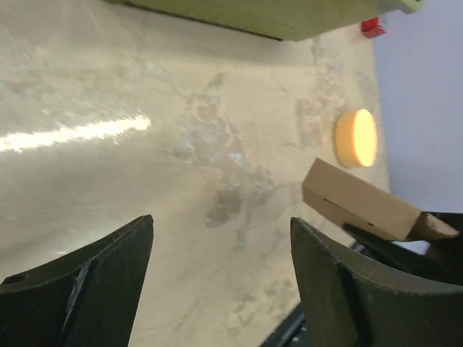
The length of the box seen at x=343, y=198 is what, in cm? 10 cm.
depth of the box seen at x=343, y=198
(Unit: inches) 8 in.
